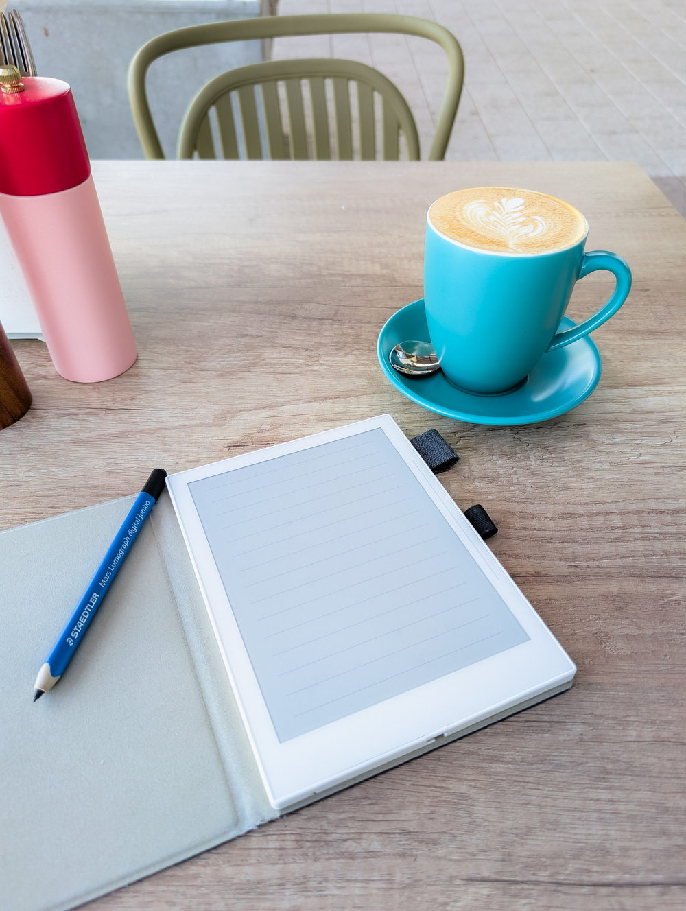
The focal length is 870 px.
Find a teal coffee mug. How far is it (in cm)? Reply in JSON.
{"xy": [505, 283], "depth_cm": 48.7}
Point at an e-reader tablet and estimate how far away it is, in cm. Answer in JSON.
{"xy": [355, 606], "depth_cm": 43.2}
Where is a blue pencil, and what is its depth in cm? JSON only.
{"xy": [99, 585], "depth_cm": 44.1}
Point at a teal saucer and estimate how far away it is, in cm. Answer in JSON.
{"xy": [507, 407], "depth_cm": 55.3}
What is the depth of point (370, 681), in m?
0.402
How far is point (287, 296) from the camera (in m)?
0.657
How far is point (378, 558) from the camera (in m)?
0.454
